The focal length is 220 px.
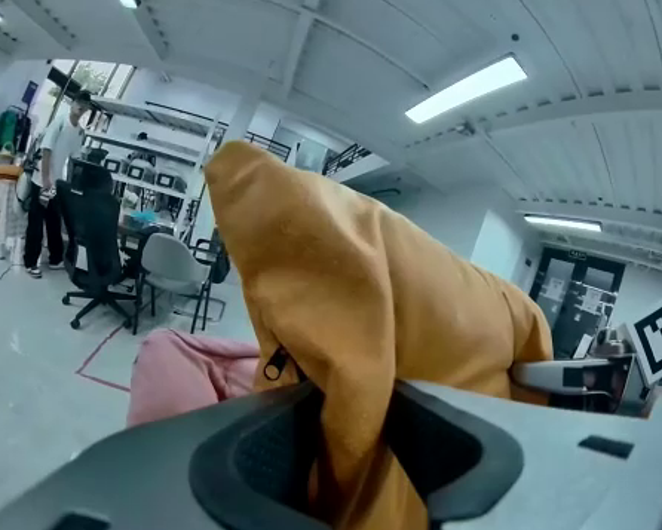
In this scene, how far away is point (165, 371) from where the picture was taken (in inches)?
9.49

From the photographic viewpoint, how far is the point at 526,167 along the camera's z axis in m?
2.19

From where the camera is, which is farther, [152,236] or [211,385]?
[152,236]

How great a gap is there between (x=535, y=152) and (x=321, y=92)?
109.68 inches

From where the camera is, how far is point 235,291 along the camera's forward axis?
2935 millimetres

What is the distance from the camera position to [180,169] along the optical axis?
240.1cm

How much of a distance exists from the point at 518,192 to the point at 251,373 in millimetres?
4248

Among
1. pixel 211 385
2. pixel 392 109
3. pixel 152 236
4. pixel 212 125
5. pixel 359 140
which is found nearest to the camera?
pixel 211 385

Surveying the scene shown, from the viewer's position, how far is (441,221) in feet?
12.21

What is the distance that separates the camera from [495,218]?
3038mm

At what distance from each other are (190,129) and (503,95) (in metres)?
3.45

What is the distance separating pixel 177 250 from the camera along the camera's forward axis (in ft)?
4.17

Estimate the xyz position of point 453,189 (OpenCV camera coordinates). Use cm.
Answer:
(220.8, -141.7, 363.0)

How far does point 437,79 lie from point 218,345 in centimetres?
261.2

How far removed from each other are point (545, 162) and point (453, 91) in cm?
177.5

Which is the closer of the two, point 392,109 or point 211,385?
point 211,385

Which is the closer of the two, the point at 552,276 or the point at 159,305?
the point at 159,305

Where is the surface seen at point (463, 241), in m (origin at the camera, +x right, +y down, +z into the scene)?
(2.124, -0.403, 3.219)

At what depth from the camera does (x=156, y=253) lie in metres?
1.26

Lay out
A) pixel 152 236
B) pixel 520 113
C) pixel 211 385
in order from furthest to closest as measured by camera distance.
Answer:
pixel 520 113
pixel 152 236
pixel 211 385

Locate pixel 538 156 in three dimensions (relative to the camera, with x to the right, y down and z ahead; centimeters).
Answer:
(241.8, -134.6, 188.0)

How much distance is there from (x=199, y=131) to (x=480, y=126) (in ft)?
10.57

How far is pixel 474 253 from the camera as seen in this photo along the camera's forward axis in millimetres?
3041
